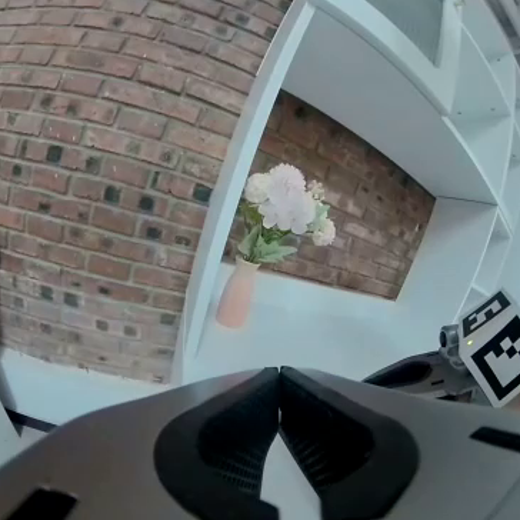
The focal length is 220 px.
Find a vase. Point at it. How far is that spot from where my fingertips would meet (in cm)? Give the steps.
Where the fingertips would meet: pixel (291, 358), depth ≈ 11.0 cm
Vase: pixel (236, 293), depth ≈ 37.9 cm
Forward = object depth - fingertip depth = 37.9 - 11.0 = 26.9 cm
Right of the fingertips ≈ -7.9 cm
Down from the fingertips ≈ 0.9 cm
Distance = √(forward² + right² + down²) = √(26.9² + (-7.9)² + 0.9²) = 28.1 cm
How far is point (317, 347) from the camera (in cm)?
42.5
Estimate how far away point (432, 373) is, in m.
0.179
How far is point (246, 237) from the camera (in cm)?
33.7
